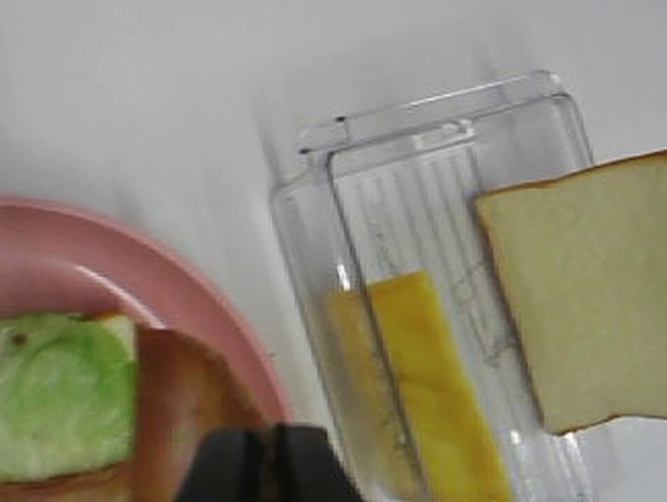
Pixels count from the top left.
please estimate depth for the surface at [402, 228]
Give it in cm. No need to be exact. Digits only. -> 43
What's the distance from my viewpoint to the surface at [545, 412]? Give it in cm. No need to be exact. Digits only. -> 45
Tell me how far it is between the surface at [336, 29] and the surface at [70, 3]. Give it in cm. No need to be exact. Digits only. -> 12
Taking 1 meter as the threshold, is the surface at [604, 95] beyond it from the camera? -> No.
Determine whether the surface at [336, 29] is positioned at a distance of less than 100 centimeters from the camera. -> Yes.
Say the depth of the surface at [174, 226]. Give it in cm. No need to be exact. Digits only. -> 37
